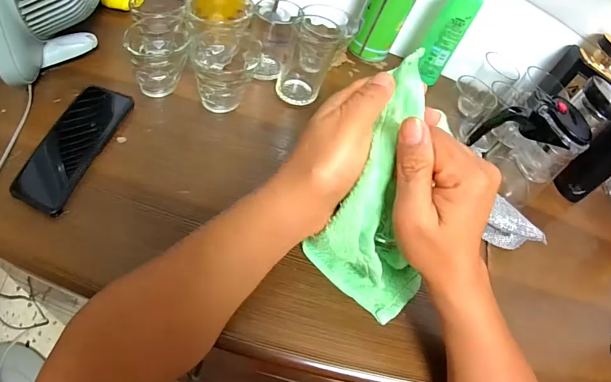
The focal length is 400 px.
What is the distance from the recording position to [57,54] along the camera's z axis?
419 mm

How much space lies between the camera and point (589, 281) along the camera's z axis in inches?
18.27

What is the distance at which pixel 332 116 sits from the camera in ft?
0.922

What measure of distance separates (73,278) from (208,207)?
149 millimetres

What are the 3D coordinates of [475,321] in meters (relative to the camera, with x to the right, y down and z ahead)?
(0.131, 0.100, 0.276)

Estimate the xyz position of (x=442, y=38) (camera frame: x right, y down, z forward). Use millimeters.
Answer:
(185, -222, 511)

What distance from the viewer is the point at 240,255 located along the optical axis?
0.914ft

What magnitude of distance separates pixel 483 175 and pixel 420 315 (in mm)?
180

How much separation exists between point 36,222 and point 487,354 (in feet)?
1.406

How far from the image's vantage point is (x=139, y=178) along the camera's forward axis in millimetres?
373

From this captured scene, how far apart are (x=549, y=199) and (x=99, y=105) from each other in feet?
2.194

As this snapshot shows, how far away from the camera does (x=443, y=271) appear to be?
0.274 m

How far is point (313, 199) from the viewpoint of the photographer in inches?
11.05

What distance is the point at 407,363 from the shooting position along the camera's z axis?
337 millimetres

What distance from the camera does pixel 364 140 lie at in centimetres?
28.1

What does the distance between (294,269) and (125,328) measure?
171 millimetres

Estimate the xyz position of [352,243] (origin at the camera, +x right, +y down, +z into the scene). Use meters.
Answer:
(0.036, 0.040, 0.301)

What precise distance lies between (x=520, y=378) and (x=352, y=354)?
152 millimetres
